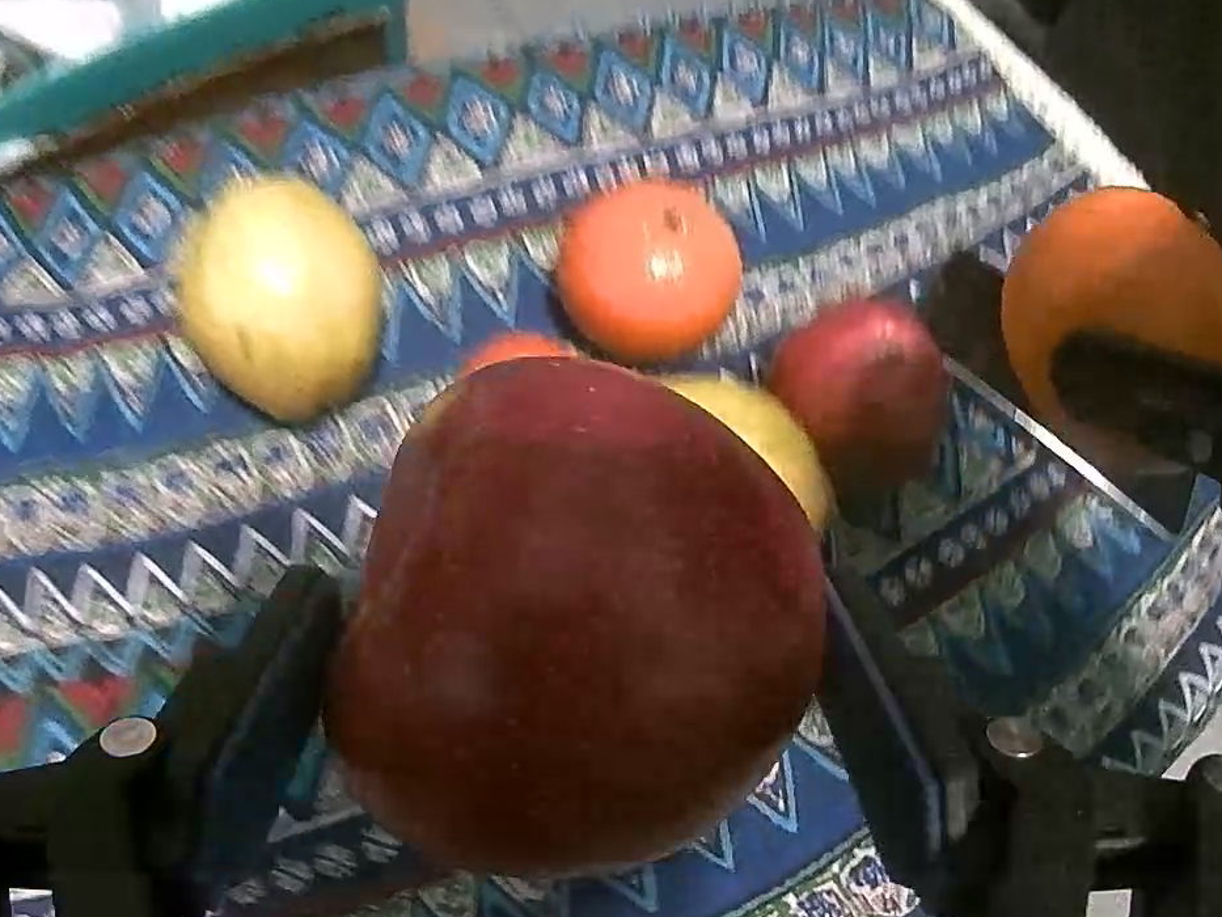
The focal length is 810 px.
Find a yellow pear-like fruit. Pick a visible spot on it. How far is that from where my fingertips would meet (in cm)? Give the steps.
Where the fingertips would meet: pixel (563, 573), depth ≈ 13.1 cm
Yellow pear-like fruit: pixel (275, 269), depth ≈ 22.8 cm
Forward = object depth − fingertip depth = 22.8 − 13.1 = 9.7 cm
Right of the fingertips ≈ -8.6 cm
Down from the fingertips ≈ -6.3 cm
Straight-line distance = √(forward² + right² + down²) = √(9.7² + (-8.6)² + (-6.3)²) = 14.4 cm
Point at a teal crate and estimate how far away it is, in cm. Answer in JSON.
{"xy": [56, 104], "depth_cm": 38.2}
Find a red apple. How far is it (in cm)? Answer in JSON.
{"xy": [580, 654], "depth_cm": 7.7}
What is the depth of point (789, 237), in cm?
34.6
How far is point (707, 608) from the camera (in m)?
0.081
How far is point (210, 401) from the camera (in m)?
0.262
